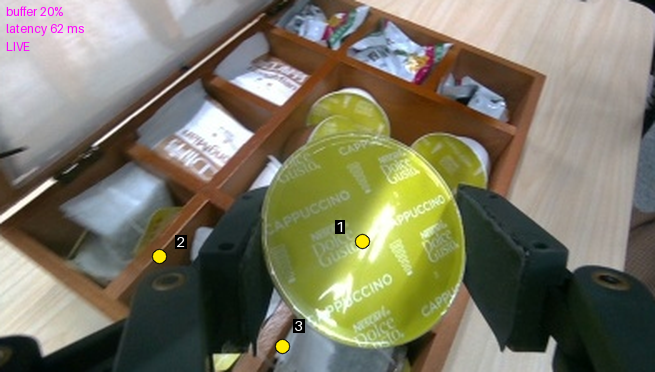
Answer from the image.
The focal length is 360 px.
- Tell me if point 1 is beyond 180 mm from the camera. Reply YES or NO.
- NO
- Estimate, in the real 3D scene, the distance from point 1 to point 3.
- around 90 mm
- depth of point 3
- around 145 mm
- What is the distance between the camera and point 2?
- around 160 mm
